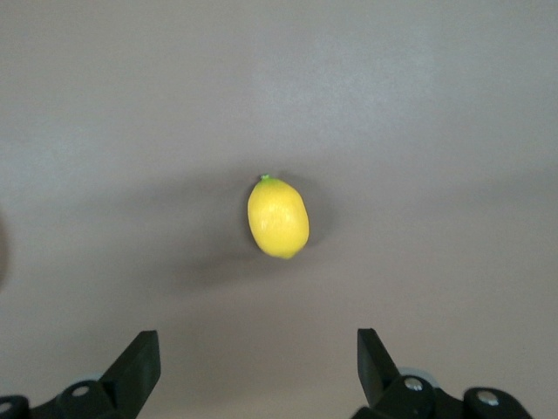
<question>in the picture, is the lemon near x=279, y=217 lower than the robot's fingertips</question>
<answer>no</answer>
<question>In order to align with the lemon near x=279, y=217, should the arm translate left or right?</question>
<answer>right</answer>
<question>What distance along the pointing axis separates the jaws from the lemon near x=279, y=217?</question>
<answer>18 centimetres</answer>
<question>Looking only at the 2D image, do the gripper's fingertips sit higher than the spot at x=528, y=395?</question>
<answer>yes</answer>
